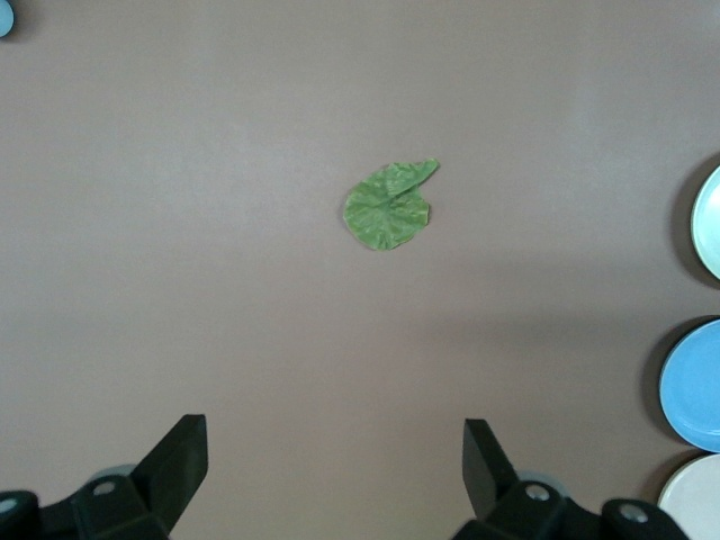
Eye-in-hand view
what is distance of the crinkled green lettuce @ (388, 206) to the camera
About 61 cm.
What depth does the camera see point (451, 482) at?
About 66 cm.
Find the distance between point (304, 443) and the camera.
About 66 cm.
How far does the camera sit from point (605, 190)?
About 60 cm.
